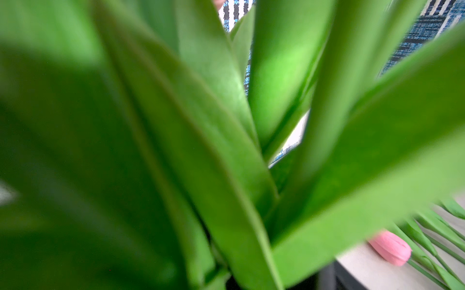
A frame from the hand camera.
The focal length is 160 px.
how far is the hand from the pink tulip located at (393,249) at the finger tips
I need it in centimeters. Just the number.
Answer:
26.0
